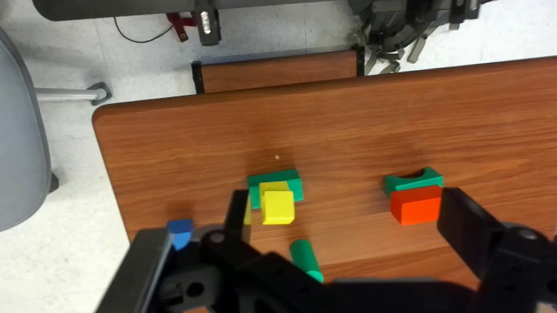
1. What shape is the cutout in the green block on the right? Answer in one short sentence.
The cutout is a curved arch.
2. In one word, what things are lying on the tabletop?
Blocks
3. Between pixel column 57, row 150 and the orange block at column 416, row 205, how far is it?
~43.9 in
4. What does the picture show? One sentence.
A dark robot gripper is above a wooden tabletop with several colourful toy blocks on it.
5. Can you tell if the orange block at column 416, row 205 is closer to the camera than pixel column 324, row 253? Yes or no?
Yes
